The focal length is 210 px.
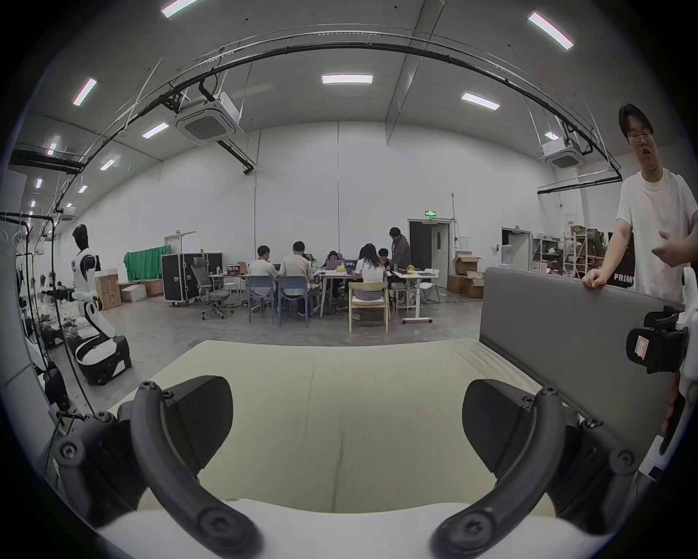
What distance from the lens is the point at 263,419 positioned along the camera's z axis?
0.625 m

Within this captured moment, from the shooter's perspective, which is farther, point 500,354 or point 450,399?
point 500,354

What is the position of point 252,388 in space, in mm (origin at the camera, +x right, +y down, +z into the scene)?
(-449, 501, 811)

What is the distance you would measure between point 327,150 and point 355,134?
1072 millimetres

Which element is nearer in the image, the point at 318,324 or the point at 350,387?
the point at 350,387

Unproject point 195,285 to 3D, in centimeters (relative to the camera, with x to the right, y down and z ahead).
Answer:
(-399.0, 11.7, 443.2)

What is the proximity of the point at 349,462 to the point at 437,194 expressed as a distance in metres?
6.839

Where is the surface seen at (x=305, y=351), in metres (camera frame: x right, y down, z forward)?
(-0.276, 0.444, 1.240)

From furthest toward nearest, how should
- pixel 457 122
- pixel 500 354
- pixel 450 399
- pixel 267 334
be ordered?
pixel 457 122, pixel 267 334, pixel 500 354, pixel 450 399

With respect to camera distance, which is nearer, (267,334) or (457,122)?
(267,334)

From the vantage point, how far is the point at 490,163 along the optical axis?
5617 millimetres

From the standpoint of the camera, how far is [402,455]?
1.537 feet

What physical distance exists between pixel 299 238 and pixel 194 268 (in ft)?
10.661

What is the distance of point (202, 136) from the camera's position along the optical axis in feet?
7.982

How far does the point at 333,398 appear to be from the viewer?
0.780 m

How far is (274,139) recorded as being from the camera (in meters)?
5.467

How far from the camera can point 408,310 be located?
155.51 inches

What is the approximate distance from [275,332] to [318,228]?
377.6cm

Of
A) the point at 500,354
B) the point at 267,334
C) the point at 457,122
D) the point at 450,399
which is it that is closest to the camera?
the point at 450,399

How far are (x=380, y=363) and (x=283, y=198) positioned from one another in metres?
5.912

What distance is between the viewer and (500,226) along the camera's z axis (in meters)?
5.956

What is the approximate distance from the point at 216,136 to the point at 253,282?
2788 millimetres

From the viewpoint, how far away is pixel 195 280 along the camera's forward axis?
4411 millimetres
